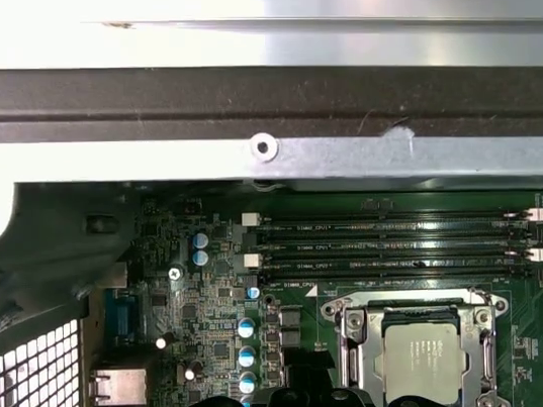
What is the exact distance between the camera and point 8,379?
129 millimetres

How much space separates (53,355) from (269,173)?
5.44 inches

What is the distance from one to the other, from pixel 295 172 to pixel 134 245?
0.531 ft

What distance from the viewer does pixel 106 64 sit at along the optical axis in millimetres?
67

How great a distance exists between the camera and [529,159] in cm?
6.7

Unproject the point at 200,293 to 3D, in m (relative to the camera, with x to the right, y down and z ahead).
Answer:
(-0.038, 0.048, 0.213)

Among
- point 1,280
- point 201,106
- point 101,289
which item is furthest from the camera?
point 101,289

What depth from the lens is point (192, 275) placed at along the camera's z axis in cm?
21.3

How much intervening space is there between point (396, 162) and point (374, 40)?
195 mm

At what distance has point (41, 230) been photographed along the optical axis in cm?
10.0

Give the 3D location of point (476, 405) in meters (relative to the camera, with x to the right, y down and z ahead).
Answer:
(0.109, 0.107, 0.204)

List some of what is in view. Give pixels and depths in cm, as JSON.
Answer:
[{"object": "cpu cover", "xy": [360, 354], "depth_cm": 20.5}]

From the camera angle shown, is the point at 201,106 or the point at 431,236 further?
the point at 431,236

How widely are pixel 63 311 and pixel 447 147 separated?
0.159m

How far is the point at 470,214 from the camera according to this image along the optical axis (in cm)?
21.3

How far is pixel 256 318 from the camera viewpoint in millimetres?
212

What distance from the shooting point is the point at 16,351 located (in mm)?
134

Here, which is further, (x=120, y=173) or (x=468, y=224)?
(x=468, y=224)
